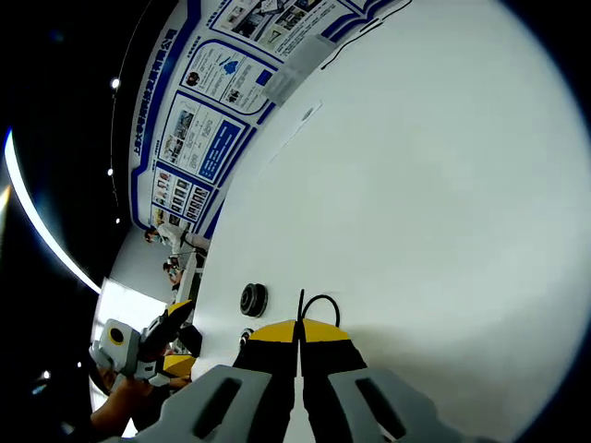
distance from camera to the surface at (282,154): 42.9 centimetres
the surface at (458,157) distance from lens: 9.0 centimetres
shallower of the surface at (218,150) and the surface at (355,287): The surface at (355,287)
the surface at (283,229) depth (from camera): 26.2 centimetres
